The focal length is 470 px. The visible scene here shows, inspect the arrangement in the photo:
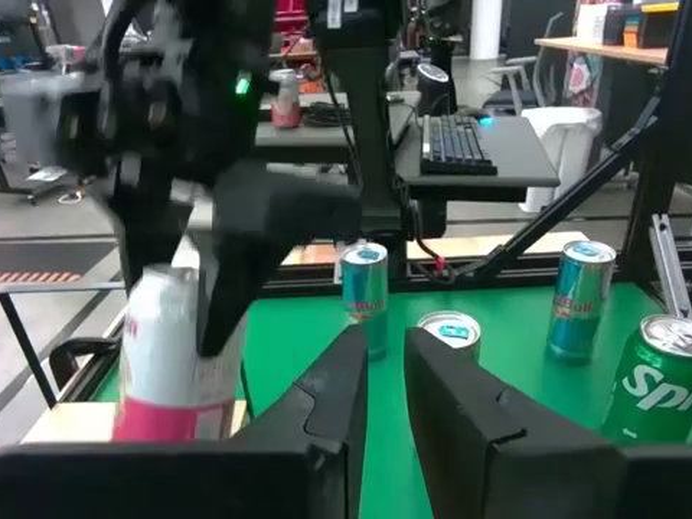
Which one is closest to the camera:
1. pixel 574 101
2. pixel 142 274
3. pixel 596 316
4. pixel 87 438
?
pixel 142 274

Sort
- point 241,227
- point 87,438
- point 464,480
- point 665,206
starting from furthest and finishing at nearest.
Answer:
point 665,206 → point 87,438 → point 241,227 → point 464,480

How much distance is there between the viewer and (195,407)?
24.3 cm

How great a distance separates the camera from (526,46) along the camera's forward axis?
3.939 metres

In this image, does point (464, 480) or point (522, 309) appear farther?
point (522, 309)

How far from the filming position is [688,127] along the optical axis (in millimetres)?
582

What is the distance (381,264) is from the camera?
0.509 meters

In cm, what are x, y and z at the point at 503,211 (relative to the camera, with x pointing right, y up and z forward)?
(103.4, 31.6, 307.5)

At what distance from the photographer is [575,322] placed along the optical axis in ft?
1.681

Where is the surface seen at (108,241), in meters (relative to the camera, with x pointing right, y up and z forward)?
(-1.517, 0.114, 2.959)

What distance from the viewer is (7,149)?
14.118 feet

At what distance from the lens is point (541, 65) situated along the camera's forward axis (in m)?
3.632

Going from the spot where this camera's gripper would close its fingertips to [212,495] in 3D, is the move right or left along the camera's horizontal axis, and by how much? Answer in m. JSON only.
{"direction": "left", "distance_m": 0.019}

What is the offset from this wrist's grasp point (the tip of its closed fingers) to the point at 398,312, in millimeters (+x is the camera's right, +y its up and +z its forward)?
(63, -53, 539)

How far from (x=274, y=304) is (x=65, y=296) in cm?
219.2

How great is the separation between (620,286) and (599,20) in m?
2.826

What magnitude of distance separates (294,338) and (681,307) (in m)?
0.499

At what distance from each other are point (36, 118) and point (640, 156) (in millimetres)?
681

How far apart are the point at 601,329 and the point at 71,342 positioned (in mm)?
667

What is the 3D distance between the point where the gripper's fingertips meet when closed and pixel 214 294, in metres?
0.133

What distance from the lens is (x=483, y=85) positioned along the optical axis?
404.0 cm

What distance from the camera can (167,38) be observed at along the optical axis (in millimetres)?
217

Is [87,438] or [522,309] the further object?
[522,309]

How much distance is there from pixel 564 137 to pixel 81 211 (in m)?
3.389

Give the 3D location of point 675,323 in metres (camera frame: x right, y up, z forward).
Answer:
(0.278, -0.054, 0.392)

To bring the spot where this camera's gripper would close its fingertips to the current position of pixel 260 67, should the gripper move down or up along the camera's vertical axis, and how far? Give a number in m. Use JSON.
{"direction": "up", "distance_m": 0.116}

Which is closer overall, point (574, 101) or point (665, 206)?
point (665, 206)
